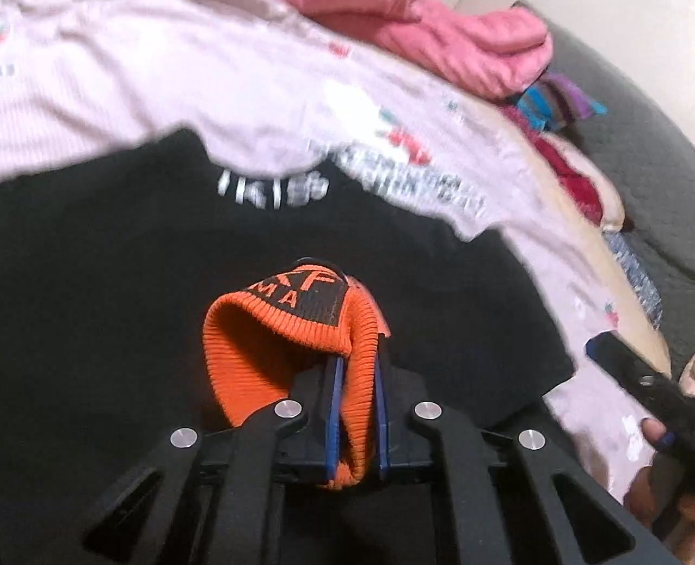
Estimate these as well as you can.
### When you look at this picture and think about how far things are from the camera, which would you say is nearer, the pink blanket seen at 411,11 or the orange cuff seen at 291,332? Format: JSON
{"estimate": "orange cuff"}

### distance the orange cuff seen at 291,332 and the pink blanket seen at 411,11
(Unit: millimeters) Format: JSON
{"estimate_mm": 988}

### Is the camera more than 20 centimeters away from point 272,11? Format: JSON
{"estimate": true}

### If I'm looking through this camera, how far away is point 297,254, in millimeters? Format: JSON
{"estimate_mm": 212}

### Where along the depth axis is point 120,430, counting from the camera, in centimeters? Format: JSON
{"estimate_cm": 10.6}

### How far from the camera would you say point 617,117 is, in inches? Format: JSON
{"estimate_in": 38.8}

